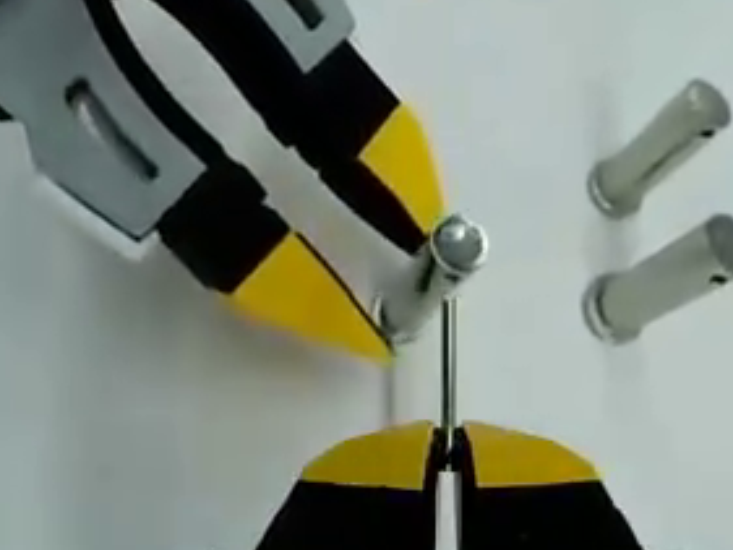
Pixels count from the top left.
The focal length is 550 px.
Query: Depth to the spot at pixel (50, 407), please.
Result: 14.8cm.
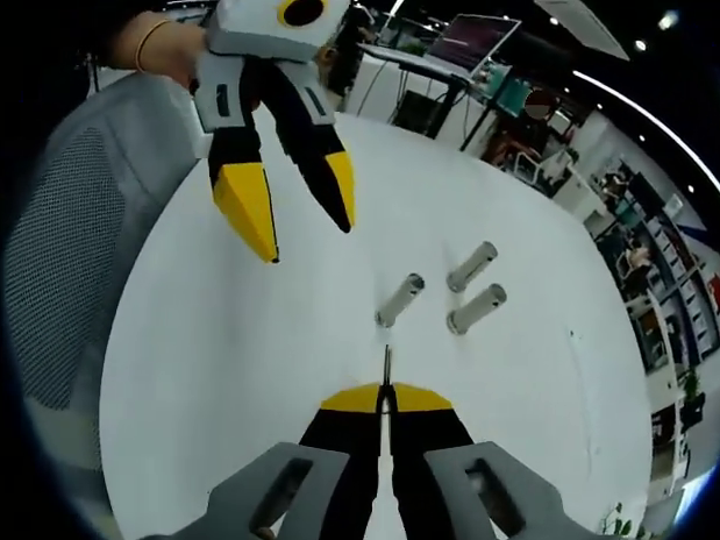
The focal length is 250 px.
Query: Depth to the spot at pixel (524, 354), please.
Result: 23.0cm.
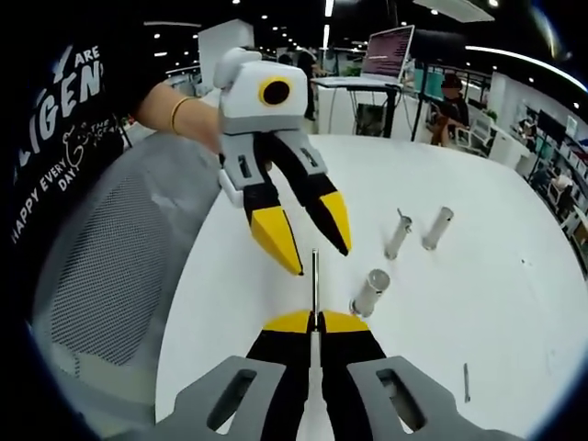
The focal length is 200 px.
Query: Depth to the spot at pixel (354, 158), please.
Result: 41.8cm.
